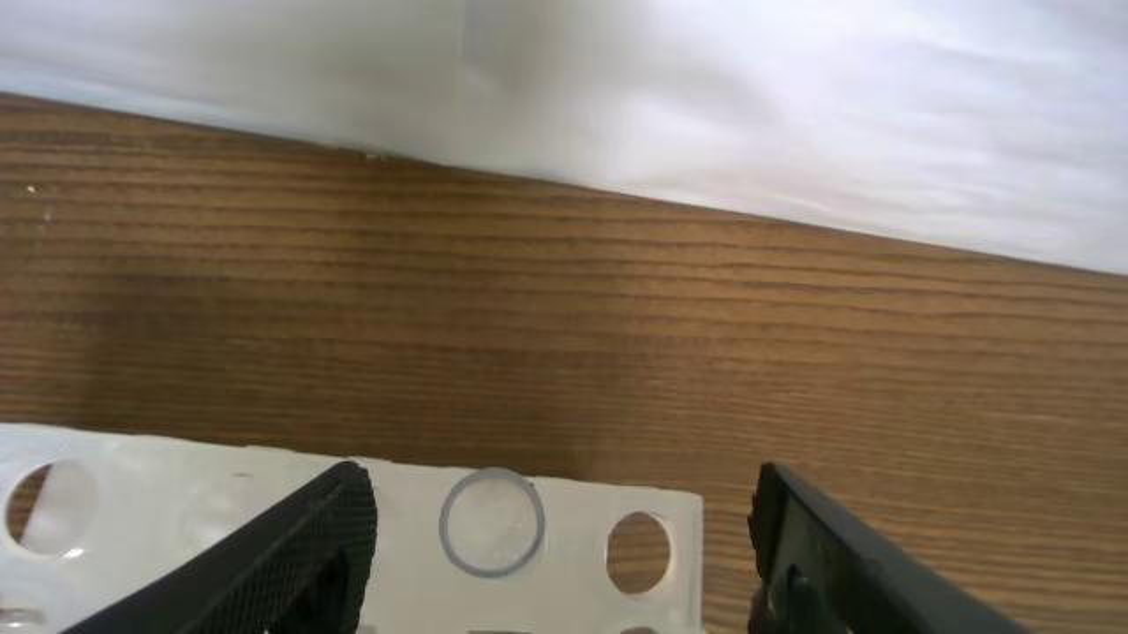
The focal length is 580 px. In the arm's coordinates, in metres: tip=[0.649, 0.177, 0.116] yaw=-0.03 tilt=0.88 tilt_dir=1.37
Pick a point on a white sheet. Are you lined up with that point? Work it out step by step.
White sheet: pixel (906, 120)
Going straight down, the gripper lands at: (494, 520)
Offset right in the image ≈ 0.140 m
Offset up in the image ≈ 0.148 m
Image right, in the arm's axes = (cos(yaw), sin(yaw)) = (cos(-0.03), sin(-0.03)) = (1.000, -0.030)
Image up, in the arm's axes = (-sin(yaw), cos(yaw)) = (0.030, 1.000)
Move = offset right * image right + offset up * image up = 0.140 * (1.000, -0.030) + 0.148 * (0.030, 1.000) = (0.144, 0.144) m
Target = tip + move = (0.649, 0.177) + (0.144, 0.144) = (0.793, 0.321) m
Length of the move = sqrt(0.144^2 + 0.144^2) = 0.204 m
Lined up (within 0.02 m)? 0.204 >= 0.02, so no
